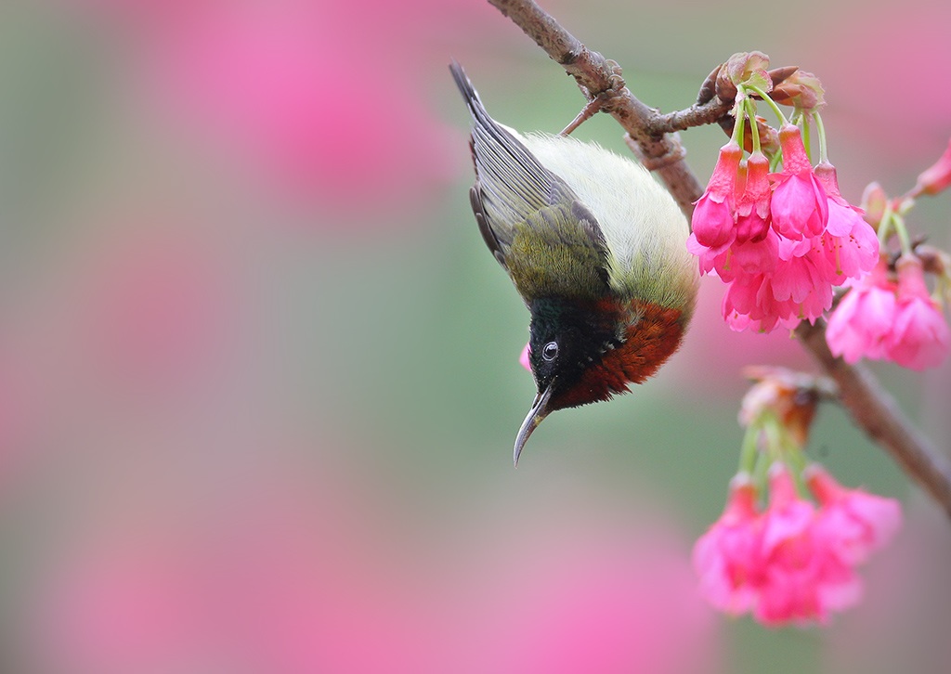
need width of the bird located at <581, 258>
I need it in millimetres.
I'd say 40 millimeters.
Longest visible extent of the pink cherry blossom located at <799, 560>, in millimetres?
Probably 34 millimeters.
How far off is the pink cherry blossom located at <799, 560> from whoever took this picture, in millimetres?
I'd estimate 304 millimeters.
